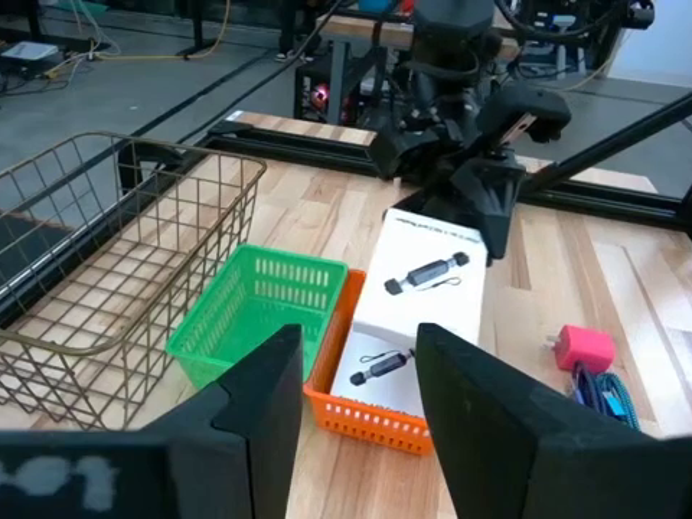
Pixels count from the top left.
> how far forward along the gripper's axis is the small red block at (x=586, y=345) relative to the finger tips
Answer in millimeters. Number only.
279
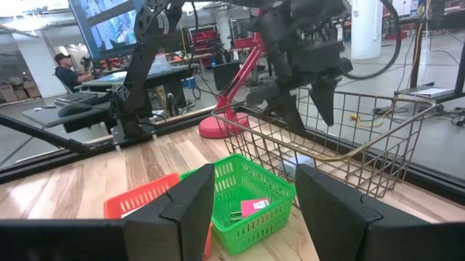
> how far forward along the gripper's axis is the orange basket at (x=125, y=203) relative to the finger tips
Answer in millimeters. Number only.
190
